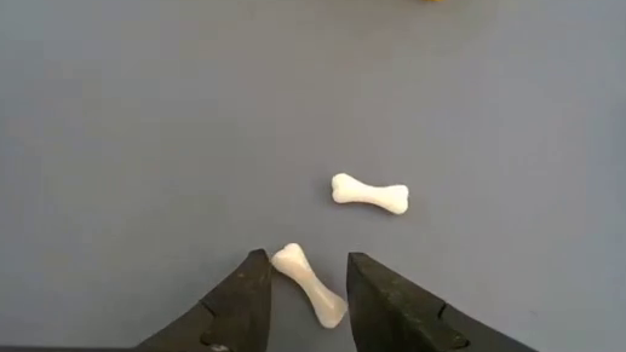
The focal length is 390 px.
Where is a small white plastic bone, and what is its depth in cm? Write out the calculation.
Pixel: (289, 260)
Edge pixels: (282, 251), (339, 320)
Size in pixels = √((339 − 282)² + (320 − 251)²) = 89 px
Physical size ≈ 2.5 cm
Distance from the camera = focal length × physical size ÷ size in pixels = 390 × 2.5 ÷ 89 = 11.0 cm
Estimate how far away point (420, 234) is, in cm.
12.6
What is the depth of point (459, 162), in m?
0.140
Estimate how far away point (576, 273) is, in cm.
13.5
